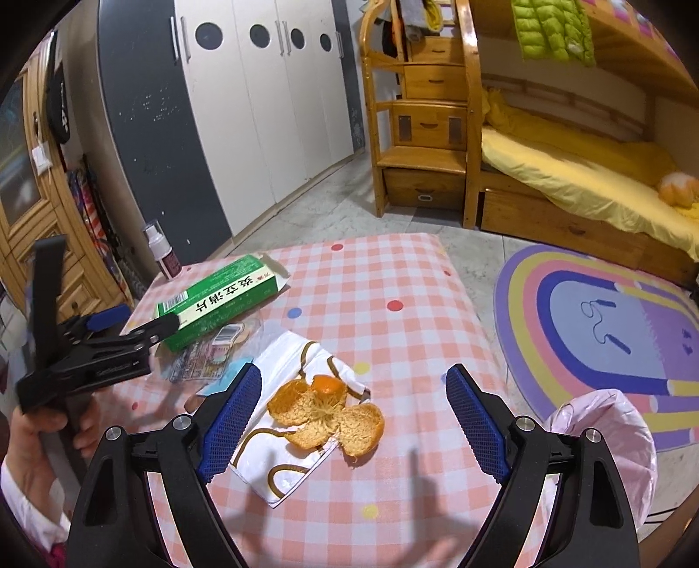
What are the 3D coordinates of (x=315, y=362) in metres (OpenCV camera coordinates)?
(-0.030, 0.052, 0.209)

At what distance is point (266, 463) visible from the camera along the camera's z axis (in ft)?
0.50

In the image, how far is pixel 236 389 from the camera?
3.52 inches

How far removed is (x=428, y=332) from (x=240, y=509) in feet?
0.67

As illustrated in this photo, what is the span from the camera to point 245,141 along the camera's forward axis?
3.696 feet

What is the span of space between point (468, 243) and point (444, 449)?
41.33 inches

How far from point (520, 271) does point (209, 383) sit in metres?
1.04

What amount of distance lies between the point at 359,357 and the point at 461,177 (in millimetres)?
1147

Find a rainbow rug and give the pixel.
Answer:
(612,332)

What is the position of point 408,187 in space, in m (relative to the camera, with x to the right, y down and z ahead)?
(0.276, -0.547, 1.251)

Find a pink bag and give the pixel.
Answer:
(607, 437)

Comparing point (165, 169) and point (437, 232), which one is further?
point (437, 232)

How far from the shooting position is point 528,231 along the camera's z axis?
1.00m

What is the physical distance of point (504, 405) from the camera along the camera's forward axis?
0.258 feet

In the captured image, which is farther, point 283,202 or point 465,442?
point 283,202

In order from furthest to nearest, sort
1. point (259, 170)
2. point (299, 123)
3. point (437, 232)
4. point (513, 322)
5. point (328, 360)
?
1. point (299, 123)
2. point (259, 170)
3. point (437, 232)
4. point (513, 322)
5. point (328, 360)

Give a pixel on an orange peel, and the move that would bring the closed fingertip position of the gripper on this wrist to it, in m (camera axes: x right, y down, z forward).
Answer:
[328, 415], offset (-0.018, 0.046, 0.045)

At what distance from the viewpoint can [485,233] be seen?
1.09 meters

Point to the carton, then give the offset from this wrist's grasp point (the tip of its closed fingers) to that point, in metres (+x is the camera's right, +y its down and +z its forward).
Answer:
[219,302], offset (-0.133, -0.032, 0.113)

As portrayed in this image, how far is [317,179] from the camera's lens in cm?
180.7

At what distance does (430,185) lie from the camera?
119.0 centimetres
